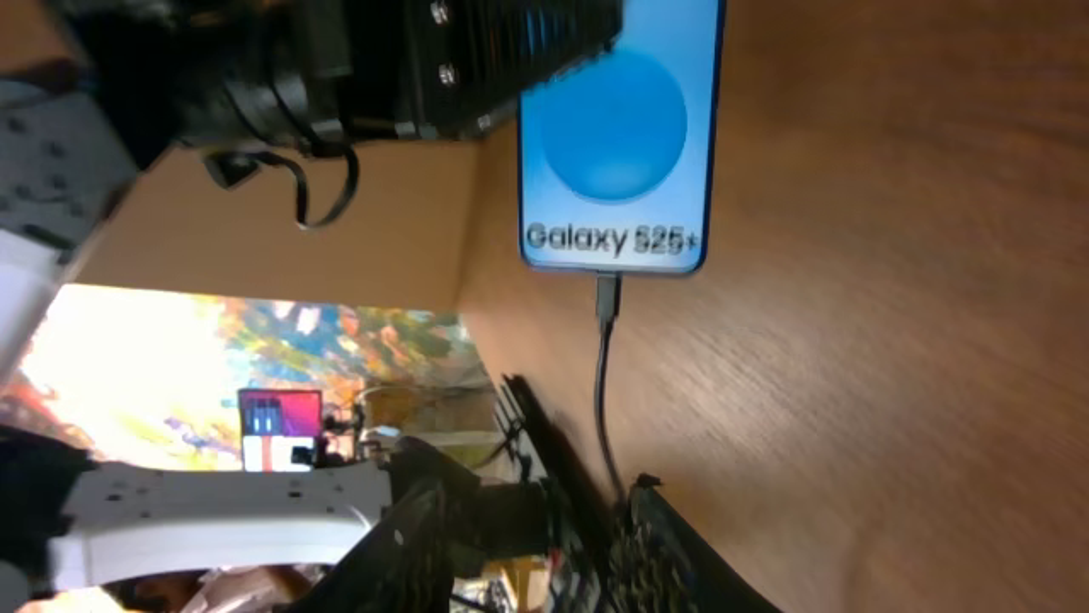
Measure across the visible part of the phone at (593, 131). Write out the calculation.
Real span ≈ 7.4 cm
Endpoints: (520, 127), (714, 139)
Apparent span = √((714 - 520)² + (139 - 127)²) = 194 px
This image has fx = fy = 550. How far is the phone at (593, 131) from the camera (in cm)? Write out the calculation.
Depth = focal length · real span / apparent span = 550 · 7.4 / 194 = 21.0 cm
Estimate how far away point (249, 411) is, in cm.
236.7
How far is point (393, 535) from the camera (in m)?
0.071
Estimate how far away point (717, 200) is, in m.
0.341
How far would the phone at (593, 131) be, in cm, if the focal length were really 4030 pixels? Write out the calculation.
Depth = focal length · real span / apparent span = 4030 · 7.4 / 194 = 153.7 cm
